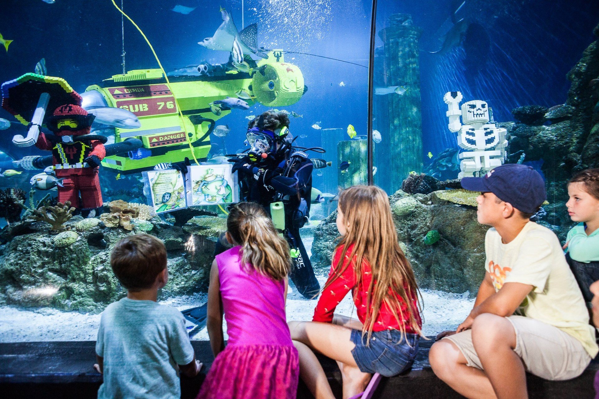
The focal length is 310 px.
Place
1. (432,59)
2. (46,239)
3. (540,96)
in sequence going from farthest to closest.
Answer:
(432,59) > (540,96) > (46,239)

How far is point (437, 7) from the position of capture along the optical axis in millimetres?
9039

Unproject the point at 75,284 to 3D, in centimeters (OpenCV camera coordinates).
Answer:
(-262, 100, 365)

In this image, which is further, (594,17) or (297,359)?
(594,17)

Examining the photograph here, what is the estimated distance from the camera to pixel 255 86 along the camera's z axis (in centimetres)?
535

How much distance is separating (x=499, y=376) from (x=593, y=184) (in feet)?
4.47

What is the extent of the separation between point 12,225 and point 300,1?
651 cm

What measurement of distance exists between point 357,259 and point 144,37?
18.7 feet

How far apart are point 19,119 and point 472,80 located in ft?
30.5

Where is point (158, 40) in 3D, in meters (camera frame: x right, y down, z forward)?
(-2.67, -3.02, 5.91)

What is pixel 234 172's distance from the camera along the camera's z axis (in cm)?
420

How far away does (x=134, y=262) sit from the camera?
1293 mm

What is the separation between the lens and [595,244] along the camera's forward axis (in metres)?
1.78

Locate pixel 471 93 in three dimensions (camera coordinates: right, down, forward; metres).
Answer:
(4.40, -2.71, 7.97)

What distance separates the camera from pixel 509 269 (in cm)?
151

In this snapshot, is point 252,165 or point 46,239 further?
point 46,239

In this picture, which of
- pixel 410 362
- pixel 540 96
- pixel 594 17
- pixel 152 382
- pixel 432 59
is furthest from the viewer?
pixel 432 59

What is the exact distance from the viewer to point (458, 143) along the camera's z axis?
15.2 ft

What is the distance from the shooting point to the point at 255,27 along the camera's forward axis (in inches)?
228

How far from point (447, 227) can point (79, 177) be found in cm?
478

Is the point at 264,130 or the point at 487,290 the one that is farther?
the point at 264,130

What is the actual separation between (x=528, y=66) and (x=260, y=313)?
8469 millimetres

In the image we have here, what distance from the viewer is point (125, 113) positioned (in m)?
4.50
